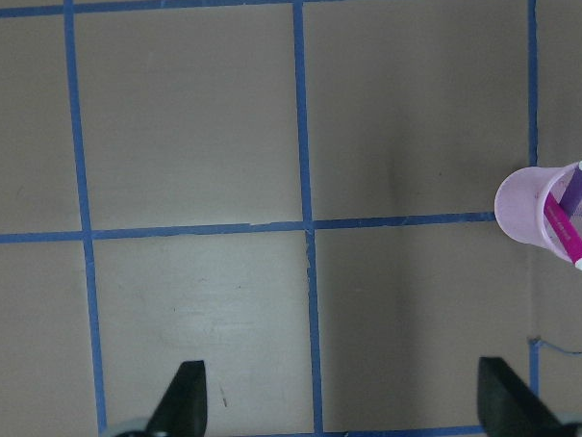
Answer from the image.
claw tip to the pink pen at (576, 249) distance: 310 millimeters
